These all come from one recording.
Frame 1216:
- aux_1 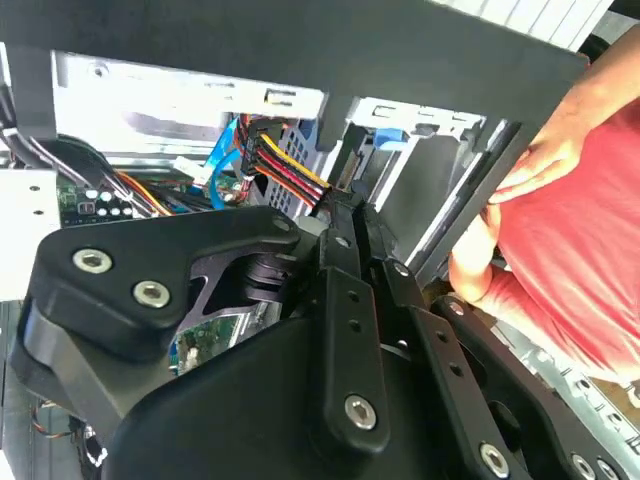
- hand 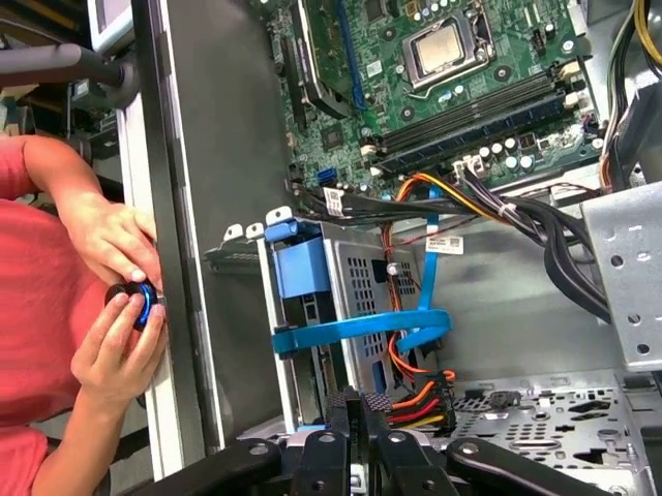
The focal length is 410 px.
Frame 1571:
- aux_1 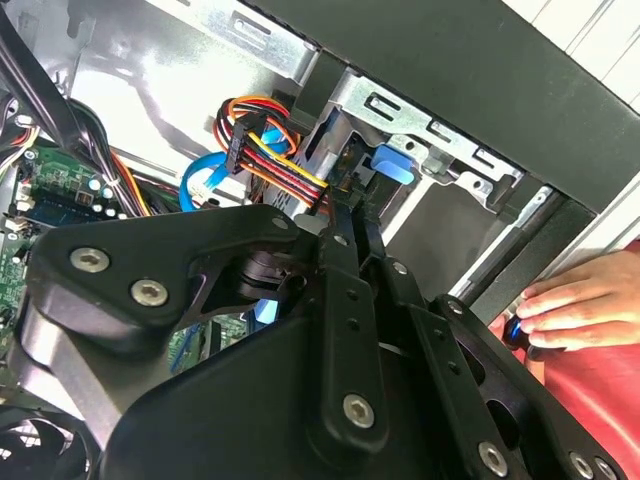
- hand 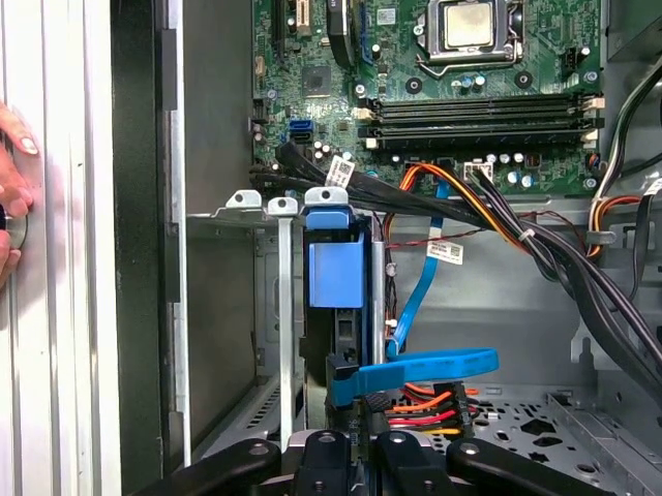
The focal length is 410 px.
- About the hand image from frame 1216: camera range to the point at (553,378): 29.1 centimetres
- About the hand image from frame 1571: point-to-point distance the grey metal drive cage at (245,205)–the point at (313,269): 3.9 centimetres
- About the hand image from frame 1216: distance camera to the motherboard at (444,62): 32.0 centimetres
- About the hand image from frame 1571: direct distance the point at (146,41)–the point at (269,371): 24.5 centimetres
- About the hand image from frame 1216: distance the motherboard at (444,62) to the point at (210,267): 23.7 centimetres
